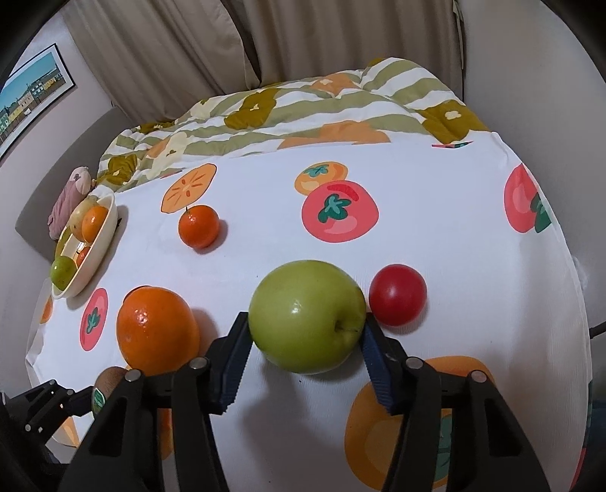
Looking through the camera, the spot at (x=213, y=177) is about 24.7 centimetres away.
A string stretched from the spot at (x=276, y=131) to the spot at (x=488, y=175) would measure 62.3 centimetres.
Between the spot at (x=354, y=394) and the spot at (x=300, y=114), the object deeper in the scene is the spot at (x=300, y=114).
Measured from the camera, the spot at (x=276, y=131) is 62.5 centimetres away.
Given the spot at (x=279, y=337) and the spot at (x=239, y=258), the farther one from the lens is the spot at (x=239, y=258).
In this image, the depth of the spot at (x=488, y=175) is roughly 14.4 centimetres.
